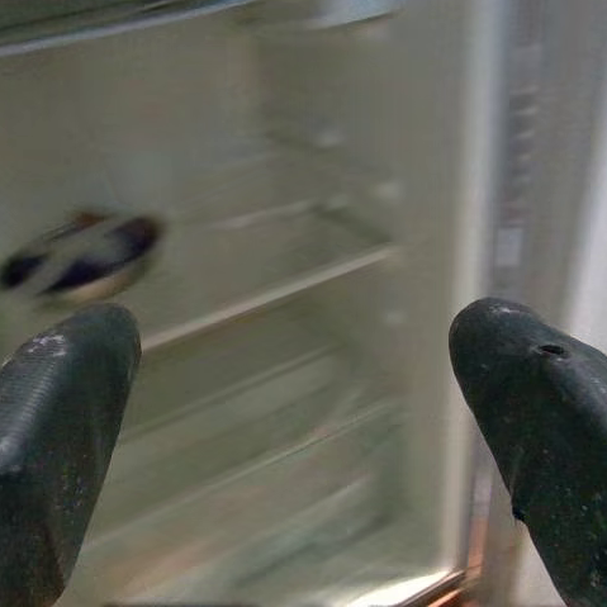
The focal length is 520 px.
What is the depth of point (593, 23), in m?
0.246
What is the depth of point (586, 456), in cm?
6.5
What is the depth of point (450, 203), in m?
0.363
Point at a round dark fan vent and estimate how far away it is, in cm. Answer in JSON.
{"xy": [75, 254], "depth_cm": 49.1}
